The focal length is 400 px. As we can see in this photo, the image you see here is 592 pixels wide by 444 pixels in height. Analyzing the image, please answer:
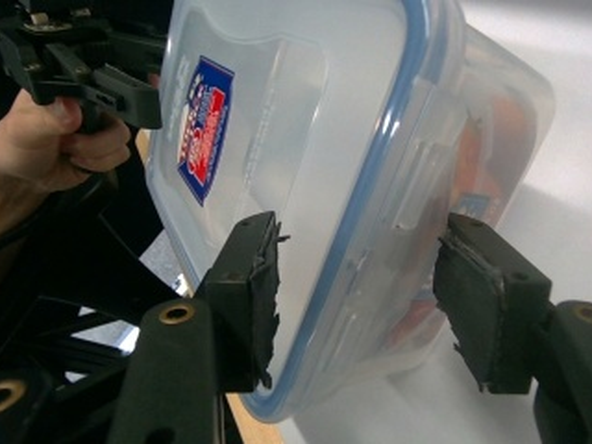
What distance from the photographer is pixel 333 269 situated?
0.084 meters

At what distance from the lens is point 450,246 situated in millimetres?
84

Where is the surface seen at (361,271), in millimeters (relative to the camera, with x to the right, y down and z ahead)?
(14, 11, 87)

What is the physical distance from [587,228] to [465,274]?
0.090m

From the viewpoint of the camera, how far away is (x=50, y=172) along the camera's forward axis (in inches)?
12.61

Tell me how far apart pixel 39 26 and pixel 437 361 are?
28.3 centimetres

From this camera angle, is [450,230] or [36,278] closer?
[450,230]

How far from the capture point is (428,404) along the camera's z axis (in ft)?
0.469

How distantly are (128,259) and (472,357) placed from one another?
46.6 centimetres

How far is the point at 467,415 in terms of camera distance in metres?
0.133

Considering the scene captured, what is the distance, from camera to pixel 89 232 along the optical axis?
43.7 centimetres

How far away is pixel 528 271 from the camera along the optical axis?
0.068 metres

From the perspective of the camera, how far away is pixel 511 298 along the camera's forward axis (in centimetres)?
6.5

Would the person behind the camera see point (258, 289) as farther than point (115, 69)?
No

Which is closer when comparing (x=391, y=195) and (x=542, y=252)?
(x=391, y=195)

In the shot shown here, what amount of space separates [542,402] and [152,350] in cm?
6.2

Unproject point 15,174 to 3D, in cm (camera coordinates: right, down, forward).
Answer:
(-20.8, -3.5, 31.3)

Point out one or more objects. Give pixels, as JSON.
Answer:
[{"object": "container", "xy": [320, 119]}]
